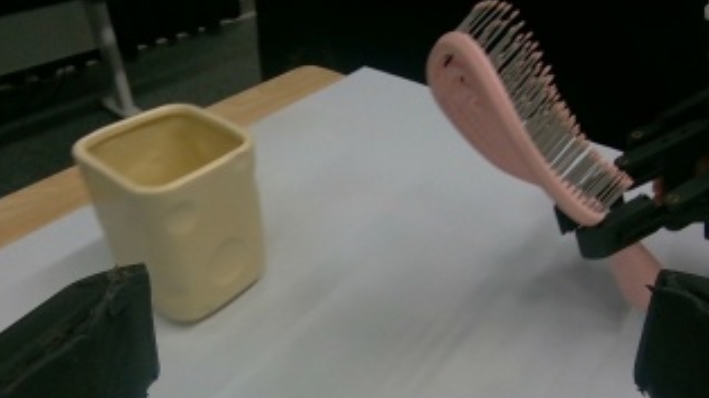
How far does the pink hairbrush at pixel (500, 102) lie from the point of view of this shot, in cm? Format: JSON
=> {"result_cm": 19.8}
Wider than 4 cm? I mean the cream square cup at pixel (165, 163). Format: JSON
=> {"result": true}
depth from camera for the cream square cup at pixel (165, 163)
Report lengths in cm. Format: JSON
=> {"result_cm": 33.0}
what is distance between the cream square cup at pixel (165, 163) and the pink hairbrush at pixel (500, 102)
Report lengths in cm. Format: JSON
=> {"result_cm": 22.7}
